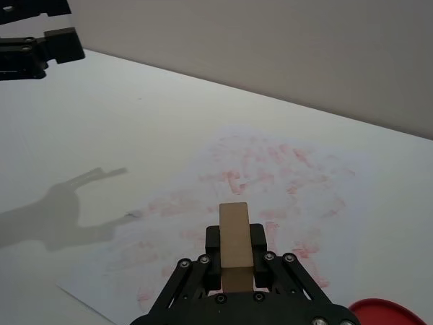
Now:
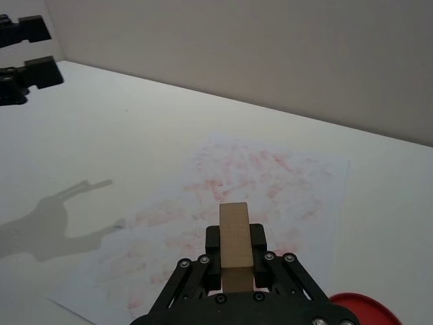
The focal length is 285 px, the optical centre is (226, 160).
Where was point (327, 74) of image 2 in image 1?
[353, 67]
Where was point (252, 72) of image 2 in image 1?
[273, 63]
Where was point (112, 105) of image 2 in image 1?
[126, 92]
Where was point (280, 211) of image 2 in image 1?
[300, 208]
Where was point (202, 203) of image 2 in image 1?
[218, 196]
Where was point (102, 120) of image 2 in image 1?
[115, 107]
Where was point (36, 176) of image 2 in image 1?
[48, 161]
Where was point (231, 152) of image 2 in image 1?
[248, 145]
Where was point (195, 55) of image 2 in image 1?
[213, 45]
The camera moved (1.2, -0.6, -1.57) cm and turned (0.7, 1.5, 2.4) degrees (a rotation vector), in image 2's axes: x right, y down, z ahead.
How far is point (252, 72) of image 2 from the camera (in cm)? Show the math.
Same point in image 1: (273, 63)
Lens distortion: small
Corrected for the turn = (273, 63) rotated by (-0.7, -1.5, -2.4) degrees = (261, 66)
Parallax in x = 261 − 252 = 9 px, too small to triangulate
Depth ≈ 48.9 cm
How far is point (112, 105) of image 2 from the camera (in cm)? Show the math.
Same point in image 1: (126, 92)
Lens distortion: small
Corrected for the turn = (126, 92) rotated by (-0.7, -1.5, -2.4) degrees = (115, 99)
Parallax in y = 99 − 105 = -6 px, too small to triangulate
Depth ≈ 53.9 cm
